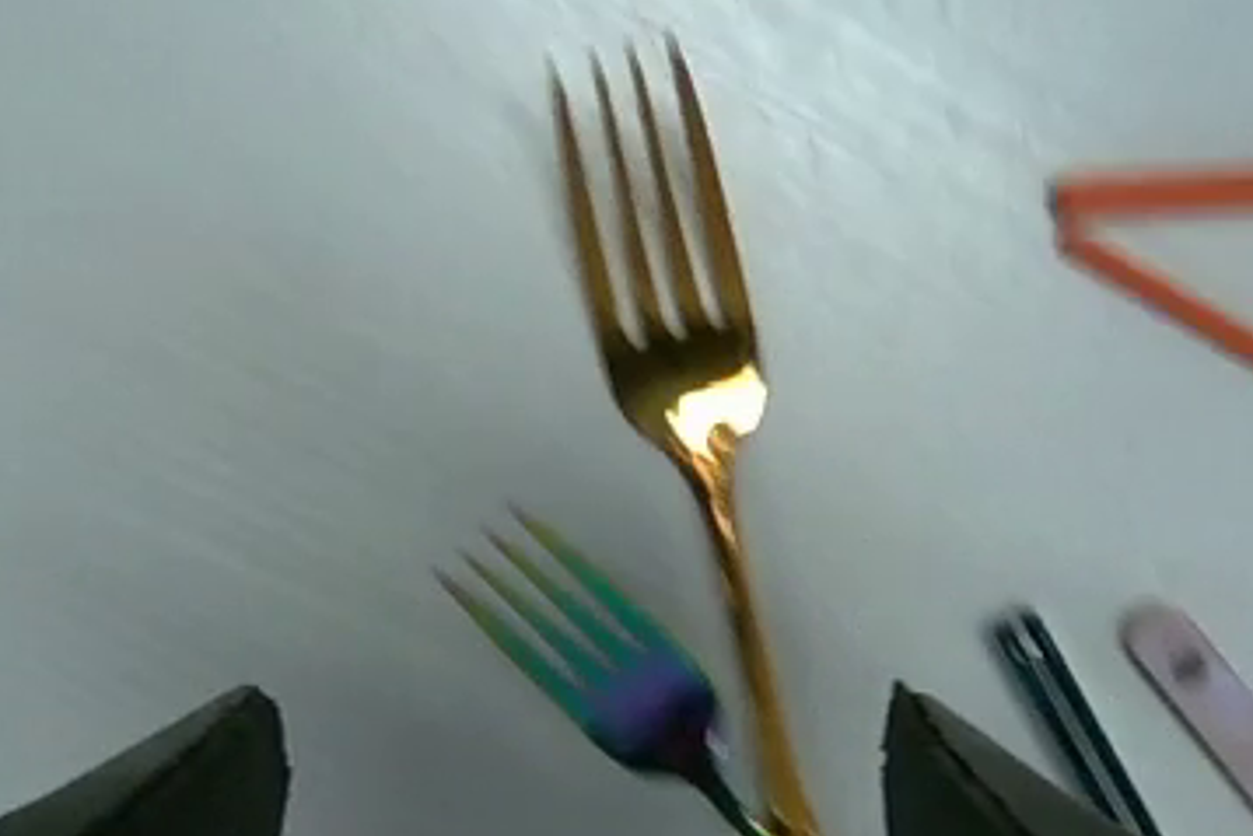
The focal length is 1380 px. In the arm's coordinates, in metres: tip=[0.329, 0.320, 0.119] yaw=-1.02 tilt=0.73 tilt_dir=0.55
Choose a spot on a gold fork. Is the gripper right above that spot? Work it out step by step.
Gold fork: pixel (687, 365)
Where the gripper would land: (606, 577)
Offset right in the picture ≈ 0.014 m
Offset up in the picture ≈ 0.037 m
Picture right, in the arm's axes = (cos(yaw), sin(yaw)) = (cos(-1.02), sin(-1.02)) = (0.523, -0.852)
Picture up, in the arm's axes = (-sin(yaw), cos(yaw)) = (0.852, 0.523)
Move = offset right · picture right + offset up · picture up = 0.014 · (0.523, -0.852) + 0.037 · (0.852, 0.523) = (0.039, 0.007) m
New position = tip + move = (0.329, 0.320) + (0.039, 0.007) = (0.368, 0.327) m
Length of the move = √(0.039² + 0.007²) = 0.040 m
Lined up (within 0.02 m)? 0.040 ≥ 0.02, so no
